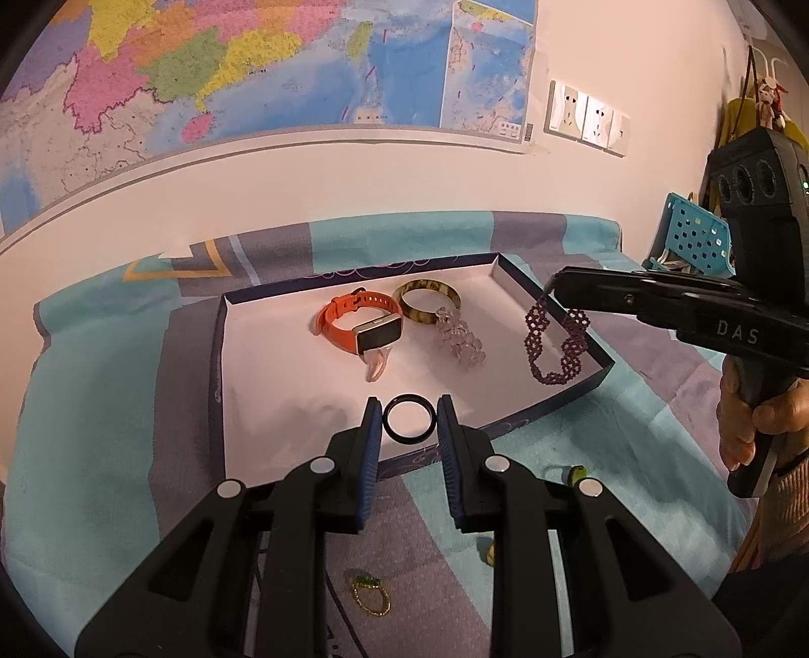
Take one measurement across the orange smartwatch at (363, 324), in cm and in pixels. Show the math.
Actual size ~ 6.6 cm
Edges: (334, 298), (390, 348)
Apparent size = sqrt((390 - 334)**2 + (348 - 298)**2) = 75 px
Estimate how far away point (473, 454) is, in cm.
8.5
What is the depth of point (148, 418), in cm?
17.0
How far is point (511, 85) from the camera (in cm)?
30.7
